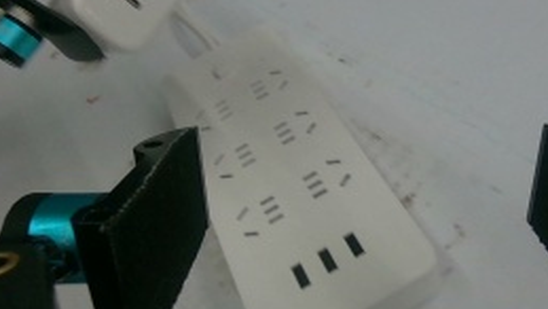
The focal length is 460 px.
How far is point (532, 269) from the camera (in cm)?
21.2
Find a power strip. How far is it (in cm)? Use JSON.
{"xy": [326, 248], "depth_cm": 21.1}
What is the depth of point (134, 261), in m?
0.076
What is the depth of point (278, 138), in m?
0.257
